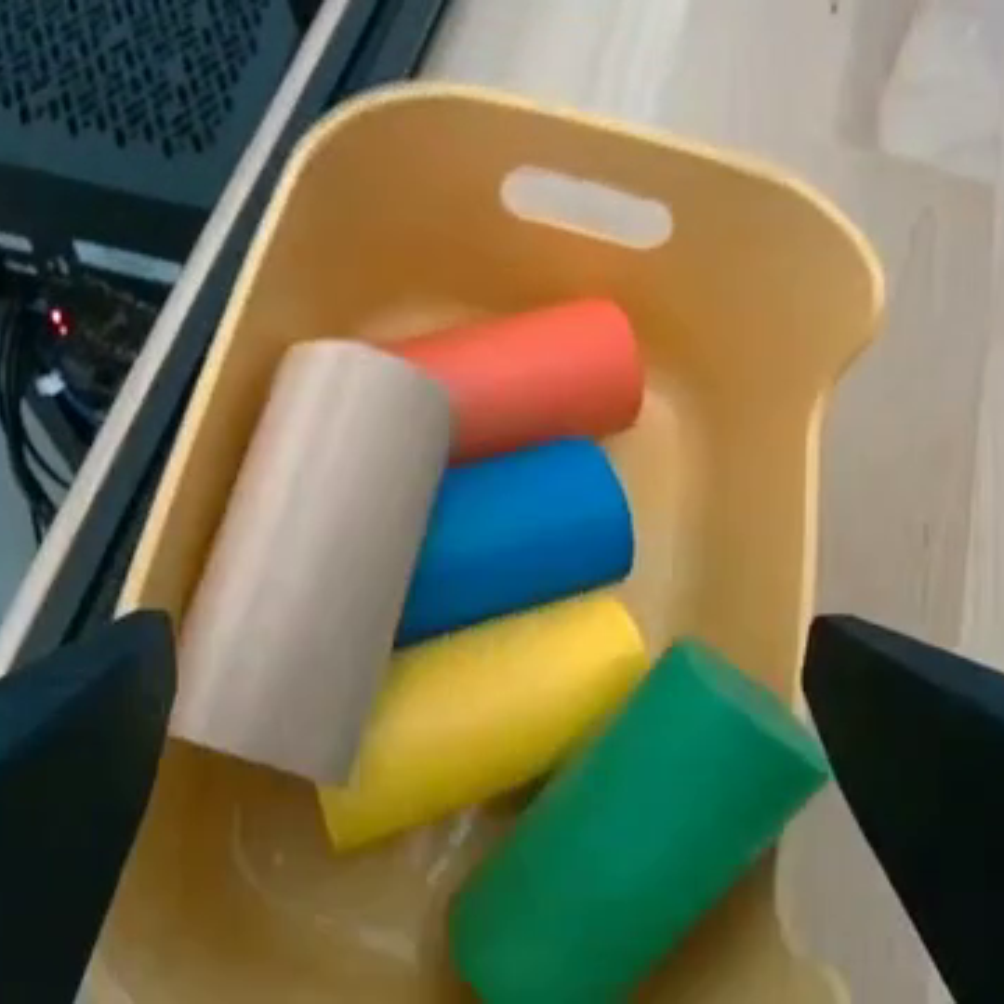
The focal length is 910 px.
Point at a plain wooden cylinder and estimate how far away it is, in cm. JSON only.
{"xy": [288, 623], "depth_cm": 11.5}
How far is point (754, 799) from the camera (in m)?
0.124
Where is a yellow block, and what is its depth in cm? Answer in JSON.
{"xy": [500, 693], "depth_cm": 14.2}
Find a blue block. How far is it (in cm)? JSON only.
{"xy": [531, 520], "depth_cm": 15.4}
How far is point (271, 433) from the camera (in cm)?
13.0
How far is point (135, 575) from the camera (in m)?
0.114
